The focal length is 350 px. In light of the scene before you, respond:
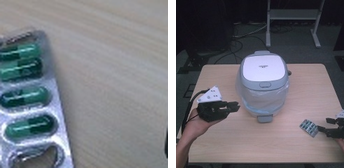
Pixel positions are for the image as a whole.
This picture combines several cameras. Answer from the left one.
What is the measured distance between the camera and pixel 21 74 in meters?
0.153

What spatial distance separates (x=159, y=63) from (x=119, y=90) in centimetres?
2.4

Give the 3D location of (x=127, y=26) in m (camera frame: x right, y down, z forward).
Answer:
(0.021, -0.029, 0.183)

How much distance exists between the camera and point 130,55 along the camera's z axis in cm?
17.4

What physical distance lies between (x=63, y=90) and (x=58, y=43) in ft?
0.089

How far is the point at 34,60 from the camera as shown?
0.154m

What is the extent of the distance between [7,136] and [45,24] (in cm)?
6.9

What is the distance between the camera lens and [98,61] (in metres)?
0.172

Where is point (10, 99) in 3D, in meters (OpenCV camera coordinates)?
(-0.031, 0.007, 0.144)

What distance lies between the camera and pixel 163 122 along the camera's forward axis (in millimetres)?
156

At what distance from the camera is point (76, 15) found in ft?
0.613

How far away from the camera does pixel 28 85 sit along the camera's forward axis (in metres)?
0.151

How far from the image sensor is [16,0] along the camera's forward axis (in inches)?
7.59

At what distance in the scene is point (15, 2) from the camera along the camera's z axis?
0.630 ft

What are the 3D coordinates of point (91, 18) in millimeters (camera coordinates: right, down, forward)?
(4, -35, 186)
